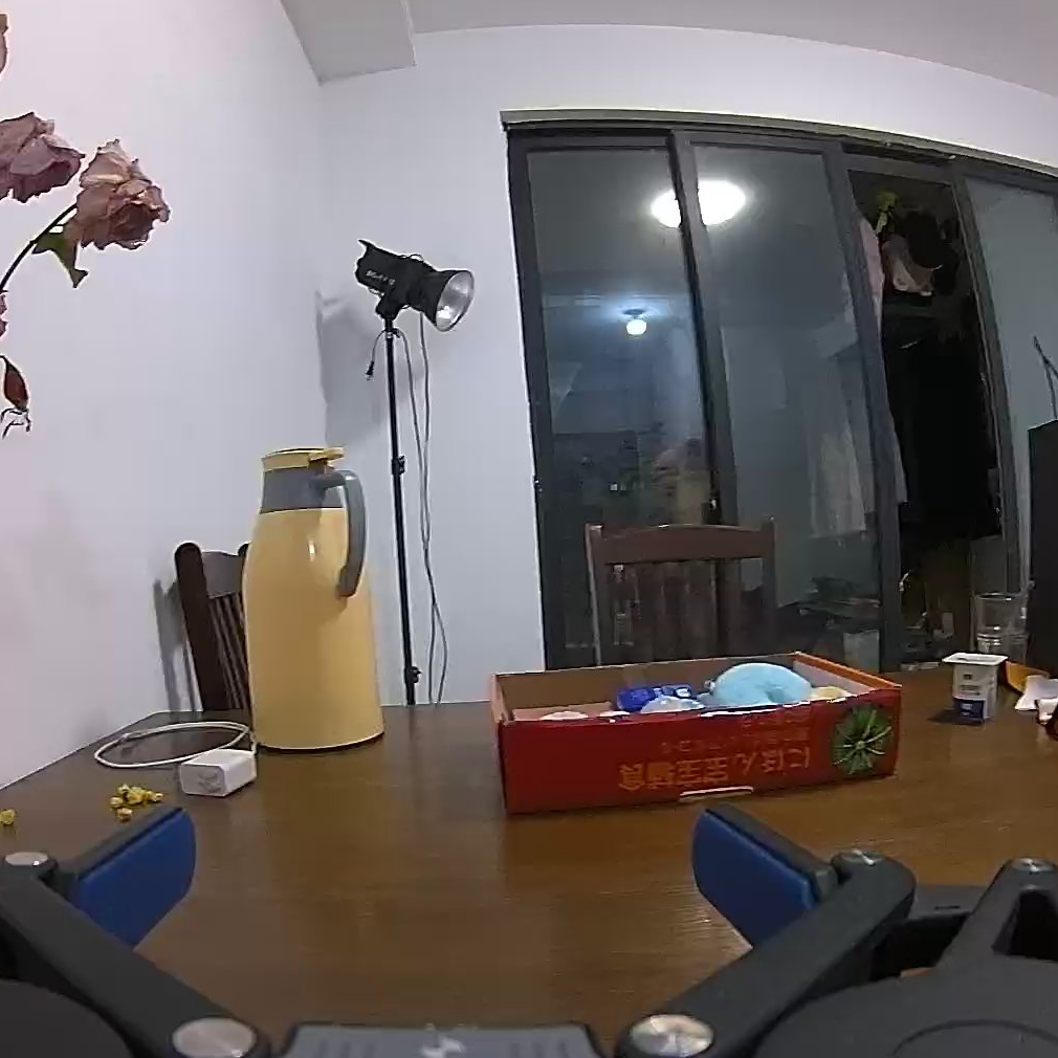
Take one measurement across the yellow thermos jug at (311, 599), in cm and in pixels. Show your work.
Real size ≈ 13.0 cm
Opposite edges: (243, 606), (368, 594)
Apparent size = √((368 - 243)² + (606 - 594)²) = 126 px
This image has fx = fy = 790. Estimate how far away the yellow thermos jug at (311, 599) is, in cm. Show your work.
Distance from the camera = focal length · real size / apparent size = 790 · 13.0 / 126 = 81.5 cm
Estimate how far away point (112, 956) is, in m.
0.071
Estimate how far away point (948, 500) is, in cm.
282.3
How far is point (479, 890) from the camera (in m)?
0.438
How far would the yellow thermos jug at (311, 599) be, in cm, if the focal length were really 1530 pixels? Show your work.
Distance from the camera = focal length · real size / apparent size = 1530 · 13.0 / 126 = 157.9 cm
